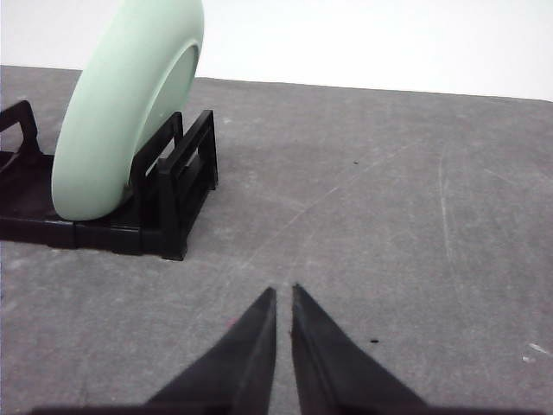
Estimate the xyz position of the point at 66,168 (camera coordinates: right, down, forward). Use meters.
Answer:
(-0.122, -0.022, 0.222)

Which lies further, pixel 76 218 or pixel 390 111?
pixel 390 111

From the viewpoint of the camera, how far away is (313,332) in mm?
93

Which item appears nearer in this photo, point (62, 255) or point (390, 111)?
point (62, 255)

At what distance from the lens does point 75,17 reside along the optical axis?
2.139 feet

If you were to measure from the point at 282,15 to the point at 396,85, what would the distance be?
0.222 metres

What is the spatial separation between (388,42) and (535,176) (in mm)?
327

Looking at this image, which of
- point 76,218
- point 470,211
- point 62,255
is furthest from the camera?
point 470,211

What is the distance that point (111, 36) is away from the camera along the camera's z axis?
0.672 ft

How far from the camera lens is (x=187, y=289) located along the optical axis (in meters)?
0.275

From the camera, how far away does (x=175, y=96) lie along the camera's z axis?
316 mm

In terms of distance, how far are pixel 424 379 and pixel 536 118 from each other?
0.529 metres

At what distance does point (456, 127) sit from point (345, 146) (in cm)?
18.0

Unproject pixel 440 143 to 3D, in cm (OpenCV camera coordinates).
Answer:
(19.8, -7.9, 49.8)

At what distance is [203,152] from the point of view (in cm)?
35.1

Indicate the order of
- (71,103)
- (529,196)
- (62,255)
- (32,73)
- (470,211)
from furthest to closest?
(32,73), (529,196), (470,211), (62,255), (71,103)

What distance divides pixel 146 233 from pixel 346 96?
0.448m

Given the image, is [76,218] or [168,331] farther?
[76,218]

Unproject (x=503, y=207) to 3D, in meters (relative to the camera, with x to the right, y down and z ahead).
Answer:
(0.212, 0.001, 0.379)

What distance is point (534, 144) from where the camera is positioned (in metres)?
0.508

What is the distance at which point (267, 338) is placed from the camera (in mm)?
93

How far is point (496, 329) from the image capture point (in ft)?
0.842

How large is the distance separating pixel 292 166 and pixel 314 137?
0.275ft
